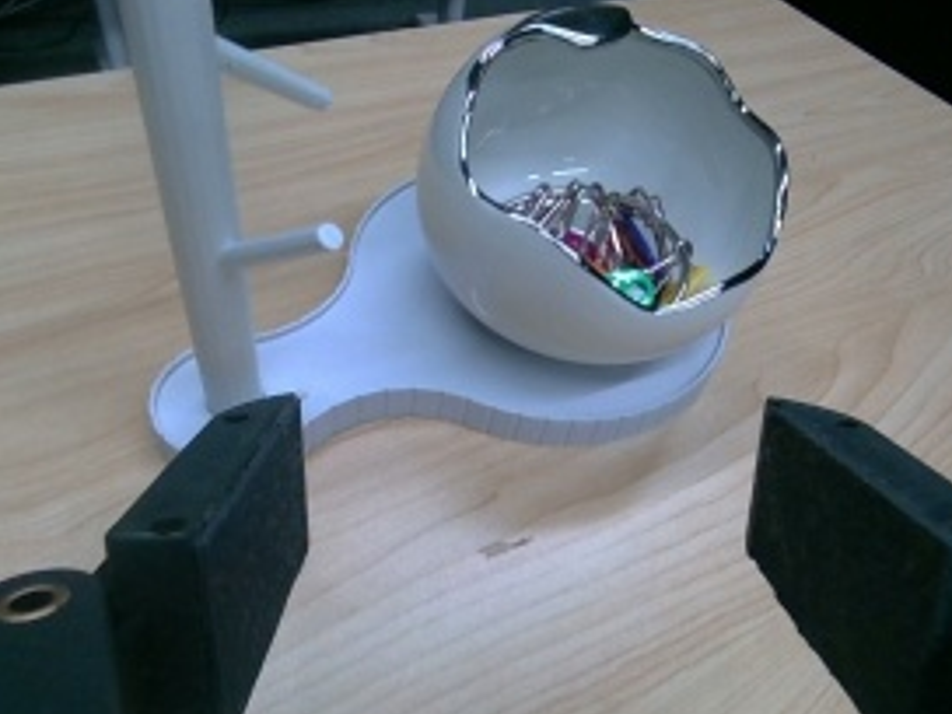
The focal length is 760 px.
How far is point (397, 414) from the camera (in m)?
0.292
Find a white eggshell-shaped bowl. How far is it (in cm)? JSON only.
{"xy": [589, 99], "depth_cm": 31.6}
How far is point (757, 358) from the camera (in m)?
0.339
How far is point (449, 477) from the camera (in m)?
0.279
